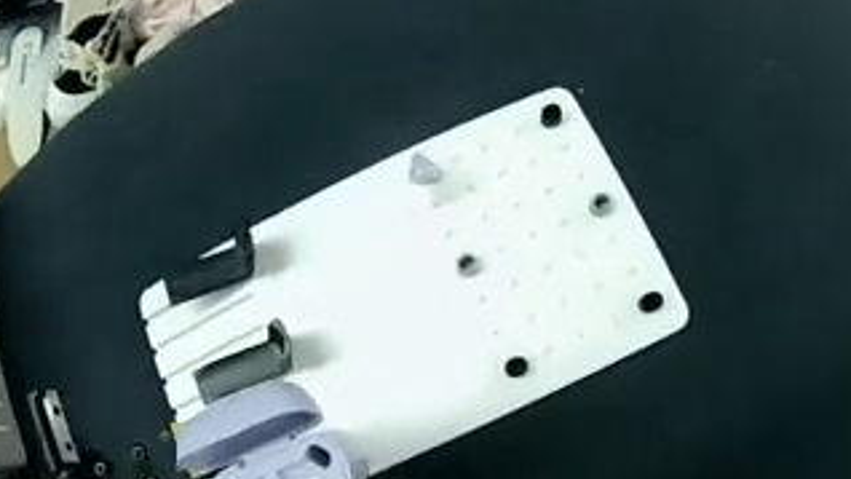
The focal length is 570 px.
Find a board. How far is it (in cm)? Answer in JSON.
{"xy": [525, 282], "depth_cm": 30.4}
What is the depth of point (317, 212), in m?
0.310
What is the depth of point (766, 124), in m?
0.323
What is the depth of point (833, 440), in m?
0.301
